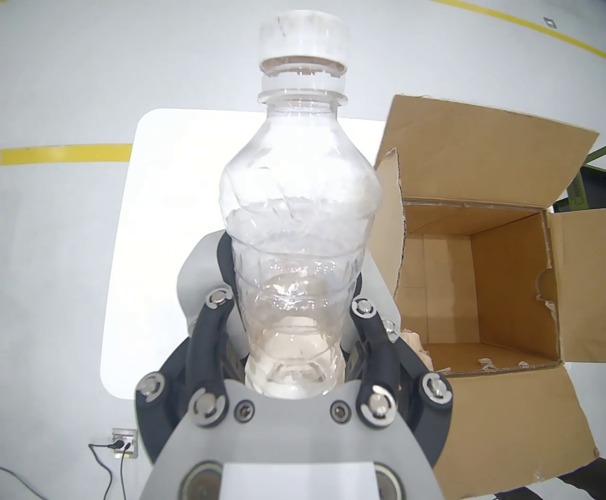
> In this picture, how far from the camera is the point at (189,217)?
I'd say 447 mm.
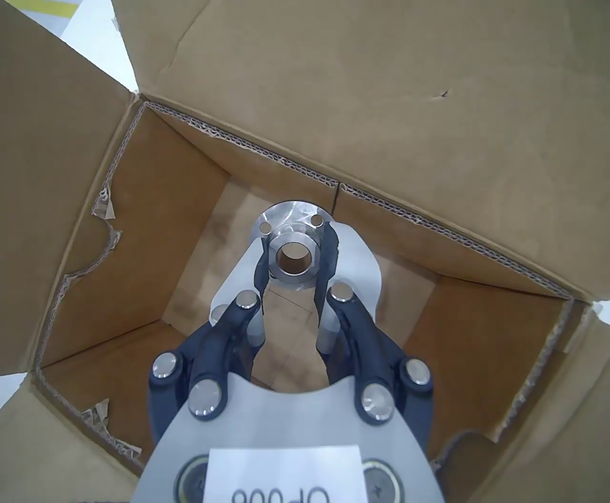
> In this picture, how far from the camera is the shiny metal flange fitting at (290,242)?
I'd say 126 mm.
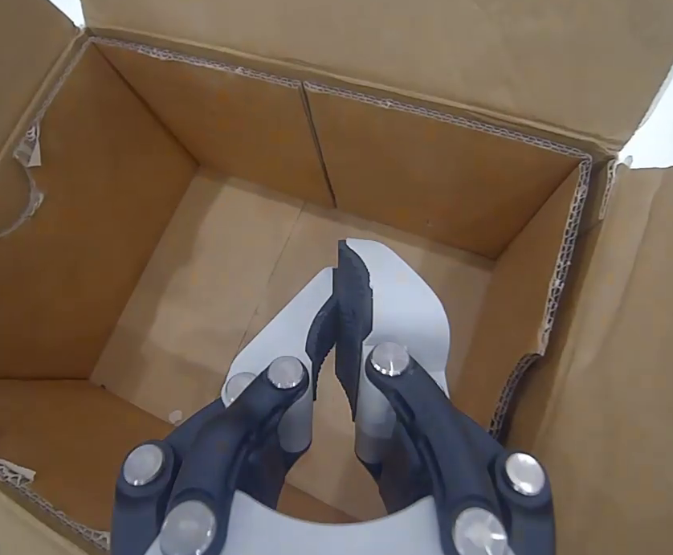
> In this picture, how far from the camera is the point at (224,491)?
I'd say 64 mm.
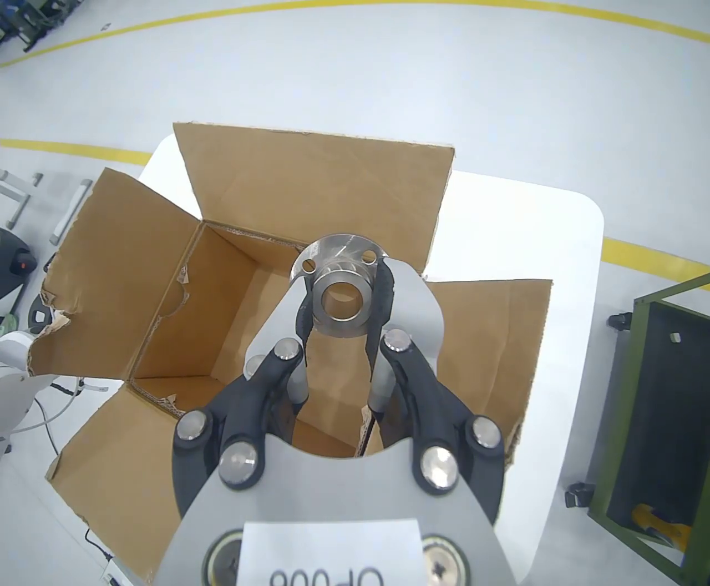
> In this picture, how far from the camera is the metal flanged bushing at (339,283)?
I'd say 127 mm.
